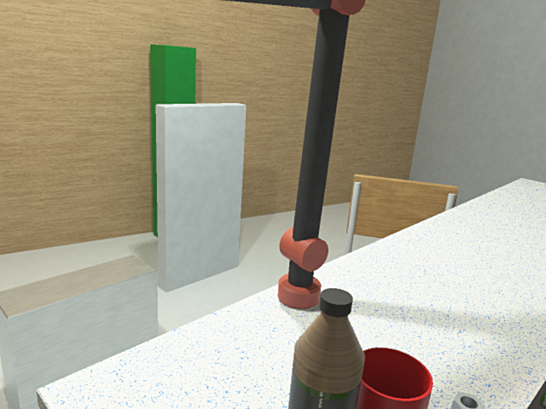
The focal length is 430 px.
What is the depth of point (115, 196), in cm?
298.8
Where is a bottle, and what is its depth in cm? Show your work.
Location: (328, 358)
Edges: (294, 346), (363, 353)
Size in the image = √((363 − 294)² + (353 − 346)²) = 69 px
True size ≈ 6.6 cm
Distance = focal length × true size ÷ size in the image = 430 × 6.6 ÷ 69 = 41.1 cm
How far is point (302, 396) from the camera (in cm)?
40.5
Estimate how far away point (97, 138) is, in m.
2.807
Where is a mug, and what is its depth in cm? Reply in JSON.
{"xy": [393, 381], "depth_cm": 53.9}
